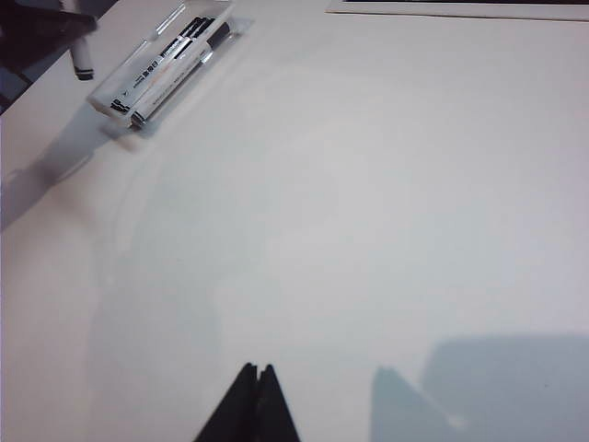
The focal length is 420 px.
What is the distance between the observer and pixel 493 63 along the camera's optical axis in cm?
26.5

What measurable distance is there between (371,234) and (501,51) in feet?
0.488

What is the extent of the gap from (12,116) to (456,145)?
66.4 cm

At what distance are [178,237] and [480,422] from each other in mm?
227

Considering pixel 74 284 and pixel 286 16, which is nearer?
pixel 74 284

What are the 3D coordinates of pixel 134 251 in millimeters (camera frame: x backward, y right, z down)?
(-324, -127, 25)

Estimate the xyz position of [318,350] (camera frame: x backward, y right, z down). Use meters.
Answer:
(-0.213, 0.010, 0.066)

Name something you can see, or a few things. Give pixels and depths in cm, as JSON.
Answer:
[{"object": "box", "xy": [167, 60], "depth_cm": 44.8}]

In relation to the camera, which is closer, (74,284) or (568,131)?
(568,131)

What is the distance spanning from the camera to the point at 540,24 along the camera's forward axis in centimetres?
26.5

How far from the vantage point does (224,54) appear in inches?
17.13

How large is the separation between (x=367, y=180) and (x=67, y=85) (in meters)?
0.529

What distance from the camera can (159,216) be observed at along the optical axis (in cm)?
33.4

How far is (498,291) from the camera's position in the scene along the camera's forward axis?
0.625 feet

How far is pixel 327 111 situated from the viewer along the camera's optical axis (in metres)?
0.313

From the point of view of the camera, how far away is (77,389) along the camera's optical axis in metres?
0.273

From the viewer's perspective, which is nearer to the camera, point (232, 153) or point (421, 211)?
point (421, 211)

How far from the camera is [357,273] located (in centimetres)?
22.7
